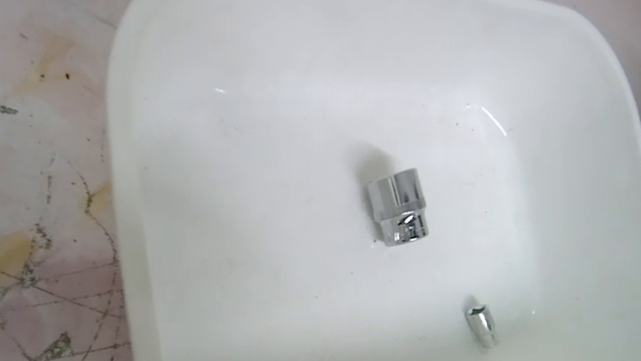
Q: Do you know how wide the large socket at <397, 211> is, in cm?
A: The real width of the large socket at <397, 211> is roughly 2.5 cm.
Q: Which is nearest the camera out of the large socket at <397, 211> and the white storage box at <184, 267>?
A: Of the two, the large socket at <397, 211> and the white storage box at <184, 267>, the one nearest the camera is the white storage box.
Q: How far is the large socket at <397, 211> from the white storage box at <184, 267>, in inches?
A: The estimated distance from the white storage box at <184, 267> to the large socket at <397, 211> is 3.9 in.
